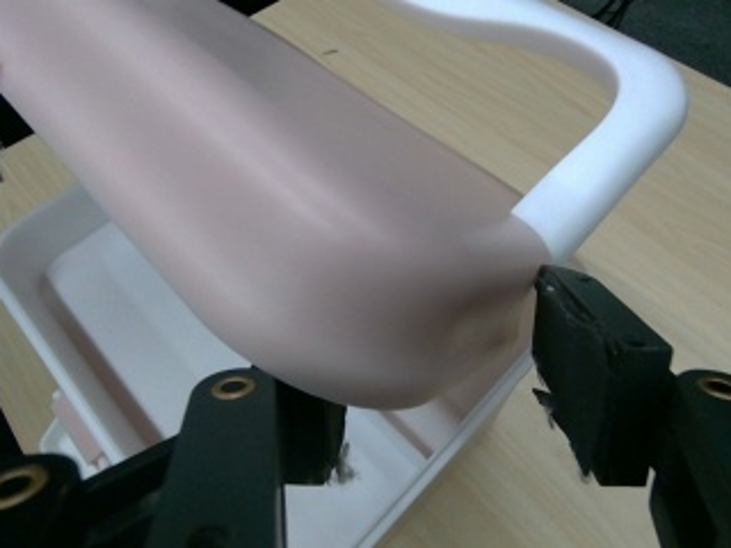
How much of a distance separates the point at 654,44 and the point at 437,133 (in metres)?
1.413

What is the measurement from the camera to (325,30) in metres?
0.511

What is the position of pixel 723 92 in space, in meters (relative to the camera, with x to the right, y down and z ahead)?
(0.314, -0.160, 0.410)

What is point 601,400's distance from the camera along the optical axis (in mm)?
71

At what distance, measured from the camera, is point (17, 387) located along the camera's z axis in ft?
1.130

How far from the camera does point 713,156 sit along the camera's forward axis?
14.78 inches

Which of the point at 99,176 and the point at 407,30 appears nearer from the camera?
the point at 99,176

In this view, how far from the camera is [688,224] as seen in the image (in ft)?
1.140

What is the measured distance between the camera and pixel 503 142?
0.410 m

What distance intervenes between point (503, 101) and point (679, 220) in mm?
179

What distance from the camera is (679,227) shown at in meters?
0.347

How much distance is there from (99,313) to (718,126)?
47.2 centimetres

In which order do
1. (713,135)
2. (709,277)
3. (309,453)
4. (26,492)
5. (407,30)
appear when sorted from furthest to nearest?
(407,30), (713,135), (709,277), (309,453), (26,492)

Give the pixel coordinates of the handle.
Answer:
[615,126]

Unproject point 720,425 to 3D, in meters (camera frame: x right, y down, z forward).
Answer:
(0.044, 0.019, 0.059)

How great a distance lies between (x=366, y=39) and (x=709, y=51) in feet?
4.674

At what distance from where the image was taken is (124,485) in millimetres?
66

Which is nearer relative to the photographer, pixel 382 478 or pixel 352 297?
pixel 352 297
